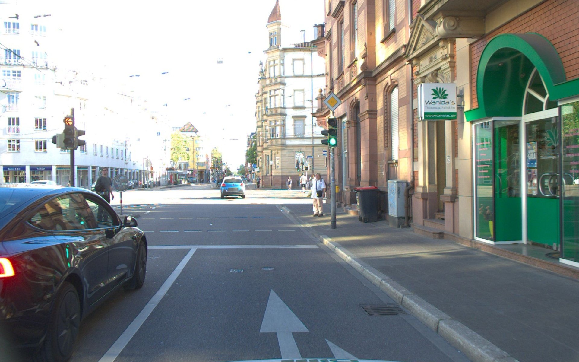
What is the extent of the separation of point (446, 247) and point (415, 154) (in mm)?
3891

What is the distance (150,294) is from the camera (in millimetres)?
6607

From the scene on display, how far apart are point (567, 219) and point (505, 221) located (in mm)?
1988

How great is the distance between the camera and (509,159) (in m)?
9.64

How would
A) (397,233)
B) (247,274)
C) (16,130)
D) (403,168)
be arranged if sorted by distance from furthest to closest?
(16,130)
(403,168)
(397,233)
(247,274)

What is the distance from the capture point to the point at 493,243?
29.9 feet

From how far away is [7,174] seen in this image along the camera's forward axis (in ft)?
214

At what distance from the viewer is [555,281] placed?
6588 millimetres

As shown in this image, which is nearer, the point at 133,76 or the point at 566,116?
the point at 566,116

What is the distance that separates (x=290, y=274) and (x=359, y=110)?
500 inches

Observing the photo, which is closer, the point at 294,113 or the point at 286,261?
the point at 286,261

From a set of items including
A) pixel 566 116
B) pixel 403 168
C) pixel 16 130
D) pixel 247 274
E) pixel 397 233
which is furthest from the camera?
pixel 16 130

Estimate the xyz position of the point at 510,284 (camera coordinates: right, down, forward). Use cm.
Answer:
(294, 137, 659)

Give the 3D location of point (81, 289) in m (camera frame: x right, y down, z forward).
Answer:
(-1.87, 0.93, 4.29)

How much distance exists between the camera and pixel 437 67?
11591 millimetres

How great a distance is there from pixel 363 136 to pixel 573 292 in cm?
1214

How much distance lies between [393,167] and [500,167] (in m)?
6.86

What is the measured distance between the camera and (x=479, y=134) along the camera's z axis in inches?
382

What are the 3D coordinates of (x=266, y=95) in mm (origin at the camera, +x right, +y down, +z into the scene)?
(-4155, -11582, 71697)

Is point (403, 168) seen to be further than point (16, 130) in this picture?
No

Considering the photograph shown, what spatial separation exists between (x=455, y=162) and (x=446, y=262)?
3.14 meters

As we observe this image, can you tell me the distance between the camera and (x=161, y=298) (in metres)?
6.33

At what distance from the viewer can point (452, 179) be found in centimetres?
1086
